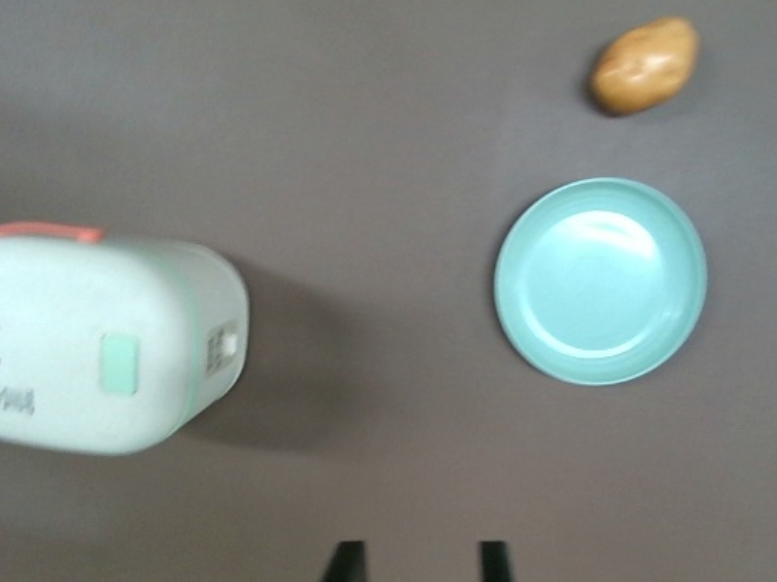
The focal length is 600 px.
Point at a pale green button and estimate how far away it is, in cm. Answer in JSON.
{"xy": [120, 349], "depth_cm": 43.2}
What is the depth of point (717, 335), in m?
0.60
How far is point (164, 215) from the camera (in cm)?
58.8
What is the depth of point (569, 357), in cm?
59.8
